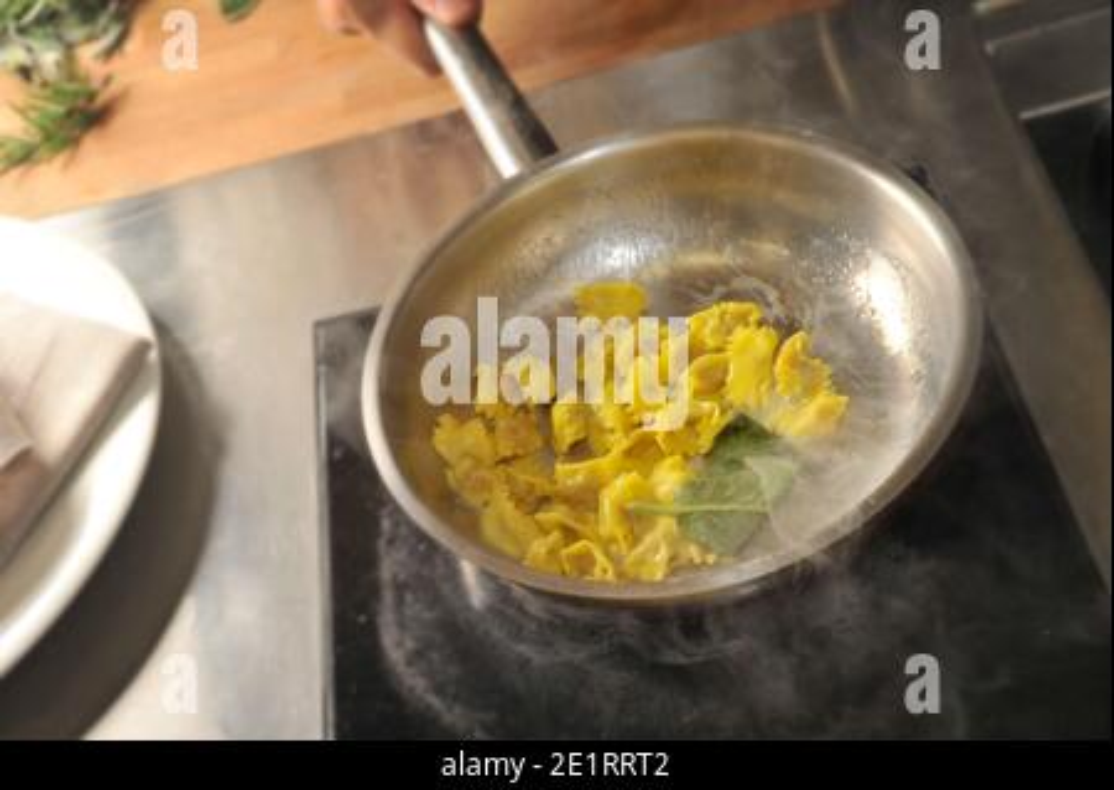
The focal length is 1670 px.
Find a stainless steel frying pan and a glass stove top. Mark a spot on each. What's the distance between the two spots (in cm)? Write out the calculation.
Stainless steel frying pan: at (691, 261), depth ~ 82.0 cm
Glass stove top: at (731, 655), depth ~ 69.9 cm
Difference across the image ~ 17.5 cm
Depth difference = 82.0 - 69.9 = 12.1 cm
Distance = sqrt(difference across the image**2 + depth difference**2) = sqrt(17.5**2 + 12.1**2) = 21.3 cm
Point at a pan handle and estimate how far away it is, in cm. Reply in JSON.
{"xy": [488, 97], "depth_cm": 79.9}
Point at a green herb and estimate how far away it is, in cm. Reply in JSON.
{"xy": [731, 489], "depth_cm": 73.0}
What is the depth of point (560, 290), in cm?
82.7
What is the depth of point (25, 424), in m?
0.776
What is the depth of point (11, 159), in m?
0.822
